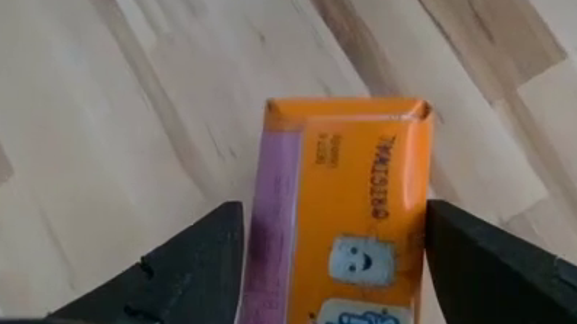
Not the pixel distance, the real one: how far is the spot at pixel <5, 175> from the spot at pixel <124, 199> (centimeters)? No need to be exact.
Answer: 7 cm
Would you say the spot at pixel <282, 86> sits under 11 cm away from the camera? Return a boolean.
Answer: False
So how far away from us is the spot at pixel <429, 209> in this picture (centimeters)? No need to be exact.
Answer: 10 cm
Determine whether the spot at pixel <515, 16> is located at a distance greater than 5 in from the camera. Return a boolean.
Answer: True
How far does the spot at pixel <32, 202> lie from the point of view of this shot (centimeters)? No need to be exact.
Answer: 25 cm
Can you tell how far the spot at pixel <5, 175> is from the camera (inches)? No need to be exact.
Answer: 10 in
